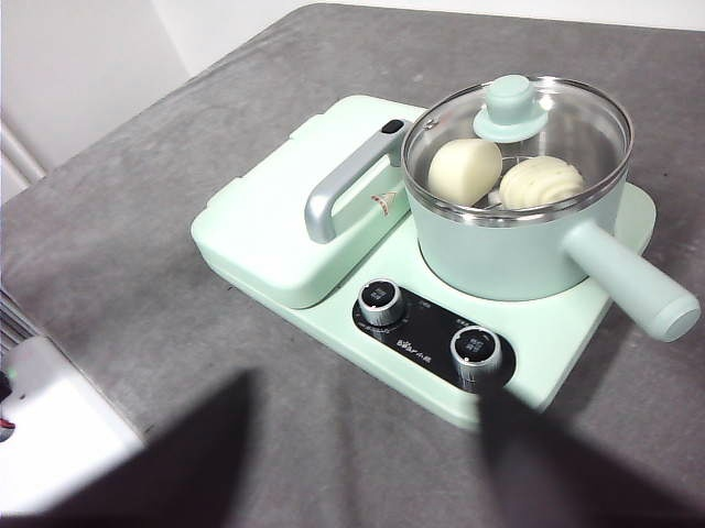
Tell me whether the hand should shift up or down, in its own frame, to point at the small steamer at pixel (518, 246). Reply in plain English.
In the tool frame, the vertical direction toward the small steamer at pixel (518, 246) is down.
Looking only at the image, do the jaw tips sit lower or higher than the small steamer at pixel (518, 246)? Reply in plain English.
The jaw tips are lower in the image.
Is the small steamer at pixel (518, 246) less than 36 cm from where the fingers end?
yes
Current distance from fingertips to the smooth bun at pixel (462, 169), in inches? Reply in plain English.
The gap from the gripper tips to the smooth bun at pixel (462, 169) is around 11.3 in.
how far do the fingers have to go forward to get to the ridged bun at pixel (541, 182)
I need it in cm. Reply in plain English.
Measured along the approach axis, the fingertips are short of the ridged bun at pixel (541, 182) by 24.7 cm.
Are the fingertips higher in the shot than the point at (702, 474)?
Yes.
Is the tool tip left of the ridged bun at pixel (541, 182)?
yes
